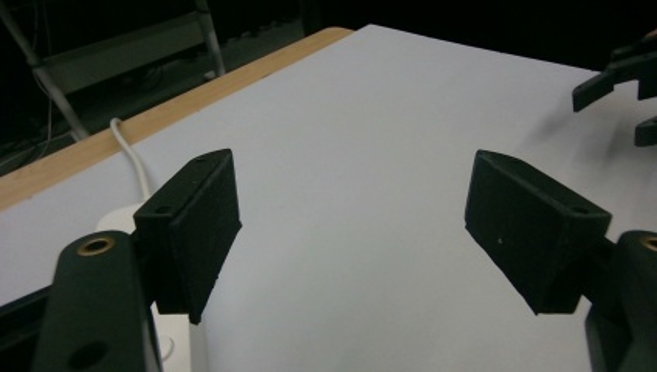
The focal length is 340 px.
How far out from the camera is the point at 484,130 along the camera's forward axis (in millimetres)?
397

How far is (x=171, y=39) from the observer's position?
5.528 ft

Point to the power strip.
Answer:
[123,222]

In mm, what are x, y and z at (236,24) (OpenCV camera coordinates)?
(-599, -1067, 2207)

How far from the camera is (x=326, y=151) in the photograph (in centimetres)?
38.0

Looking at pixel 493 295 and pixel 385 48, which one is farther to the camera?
pixel 385 48

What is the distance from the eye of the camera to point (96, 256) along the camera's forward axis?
0.213 ft

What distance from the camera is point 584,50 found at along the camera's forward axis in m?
0.650

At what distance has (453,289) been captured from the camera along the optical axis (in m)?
0.245

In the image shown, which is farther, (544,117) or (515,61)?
(515,61)

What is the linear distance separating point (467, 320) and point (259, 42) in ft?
8.177

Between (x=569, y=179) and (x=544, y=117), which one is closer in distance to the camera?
(x=569, y=179)

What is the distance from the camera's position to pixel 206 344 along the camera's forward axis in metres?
0.221

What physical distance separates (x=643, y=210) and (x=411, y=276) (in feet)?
0.725

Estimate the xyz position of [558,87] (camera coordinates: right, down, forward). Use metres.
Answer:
(0.323, -0.136, 0.464)

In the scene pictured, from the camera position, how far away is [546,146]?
369mm

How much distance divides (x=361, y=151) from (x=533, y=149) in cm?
18.8

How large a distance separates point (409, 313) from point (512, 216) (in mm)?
164
